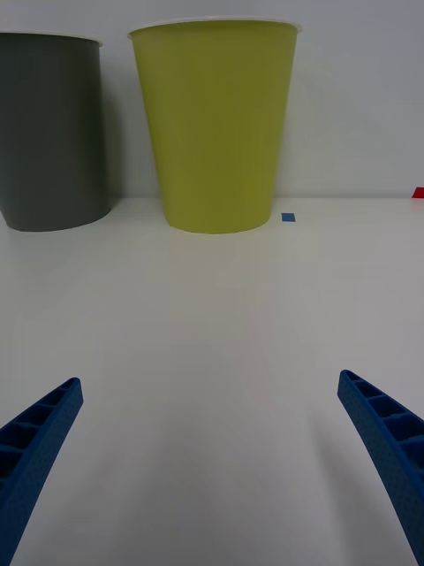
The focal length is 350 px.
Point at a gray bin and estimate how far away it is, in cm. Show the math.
Pixel: (52, 133)
Edges: (55, 35), (55, 230)
Apparent size = 230 − 35 = 195 px
Actual size ≈ 23.4 cm
Depth = focal length × actual size / apparent size = 350 × 23.4 / 195 = 42.0 cm
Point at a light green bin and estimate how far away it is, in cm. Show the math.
Pixel: (215, 125)
Edges: (212, 20), (222, 232)
Apparent size = √((222 − 212)² + (232 − 20)²) = 212 px
Actual size ≈ 22.8 cm
Depth = focal length × actual size / apparent size = 350 × 22.8 / 212 = 37.6 cm
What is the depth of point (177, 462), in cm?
18.2
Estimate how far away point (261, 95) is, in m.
0.382
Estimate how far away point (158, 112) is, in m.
0.404
